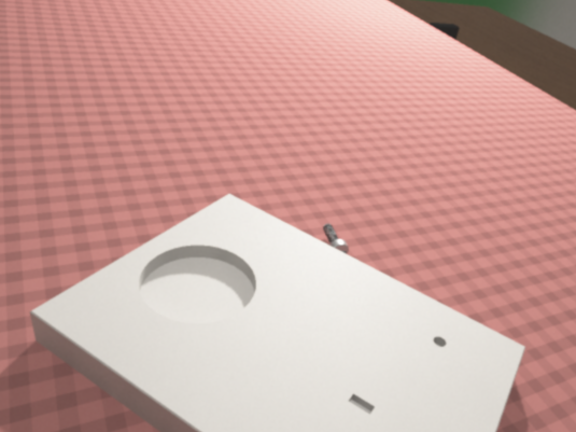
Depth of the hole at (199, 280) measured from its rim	0.008 m
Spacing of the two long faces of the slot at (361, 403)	0.004 m
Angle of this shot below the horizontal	35 deg
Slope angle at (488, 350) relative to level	0 deg
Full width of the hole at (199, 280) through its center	0.051 m
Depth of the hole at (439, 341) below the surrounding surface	0.005 m
